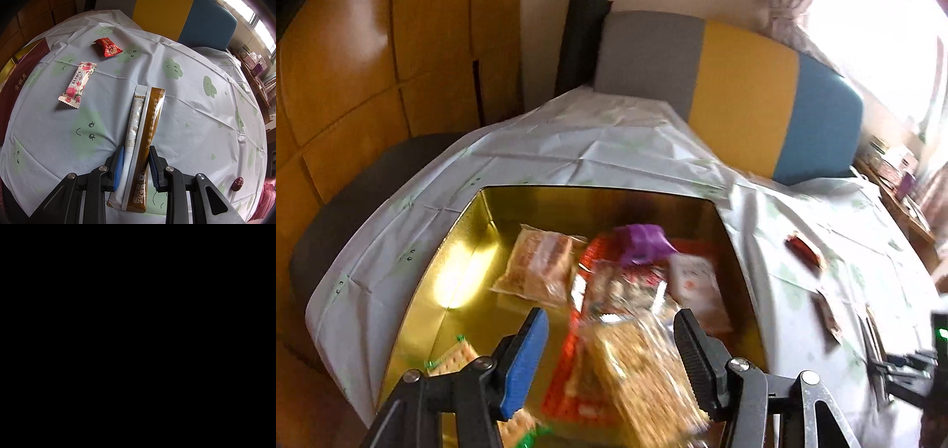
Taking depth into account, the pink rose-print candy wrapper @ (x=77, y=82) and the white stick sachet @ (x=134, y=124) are 10 centimeters apart.
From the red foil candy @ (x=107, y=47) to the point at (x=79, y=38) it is 11 centimeters.
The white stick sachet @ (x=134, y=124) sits 12 centimeters from the camera.
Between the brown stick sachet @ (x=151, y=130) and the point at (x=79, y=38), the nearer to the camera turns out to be the brown stick sachet @ (x=151, y=130).
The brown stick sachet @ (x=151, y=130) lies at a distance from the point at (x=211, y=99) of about 16 centimeters.
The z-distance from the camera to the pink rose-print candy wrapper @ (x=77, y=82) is 13 centimeters.
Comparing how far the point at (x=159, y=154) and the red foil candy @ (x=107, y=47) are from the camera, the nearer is the point at (x=159, y=154).
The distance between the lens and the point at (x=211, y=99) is 17 centimeters.
